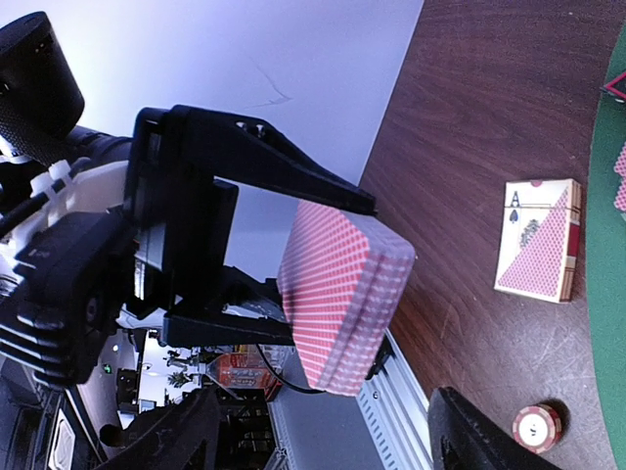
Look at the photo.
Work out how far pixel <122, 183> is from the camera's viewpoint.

The camera is 126 mm from pixel <122, 183>.

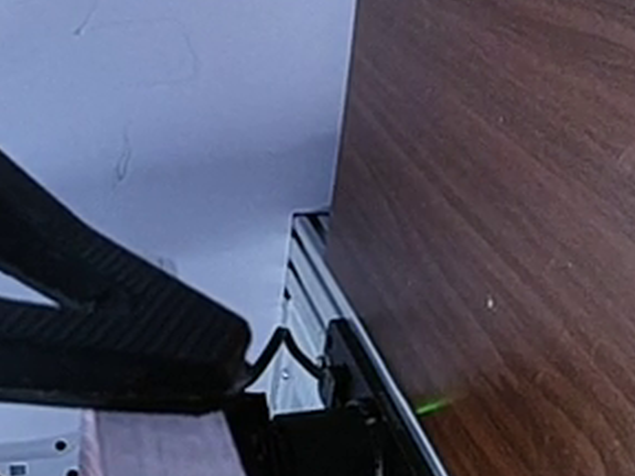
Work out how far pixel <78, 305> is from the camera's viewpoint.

The camera is 102 mm from pixel <78, 305>.

